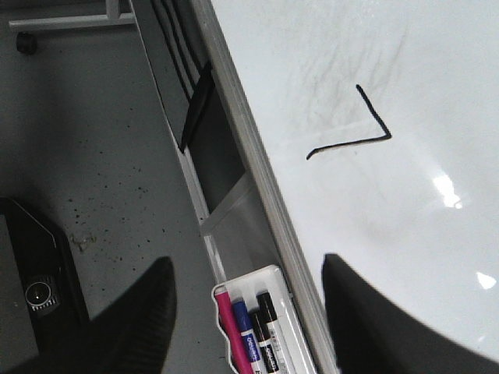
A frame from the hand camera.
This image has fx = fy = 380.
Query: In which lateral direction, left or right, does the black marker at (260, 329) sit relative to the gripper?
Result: Right
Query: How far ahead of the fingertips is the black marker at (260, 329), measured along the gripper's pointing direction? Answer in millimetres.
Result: Approximately 241mm
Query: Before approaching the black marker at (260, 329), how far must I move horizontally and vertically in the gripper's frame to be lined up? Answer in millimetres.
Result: Right by 12mm, down by 235mm
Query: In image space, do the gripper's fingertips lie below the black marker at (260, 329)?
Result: No
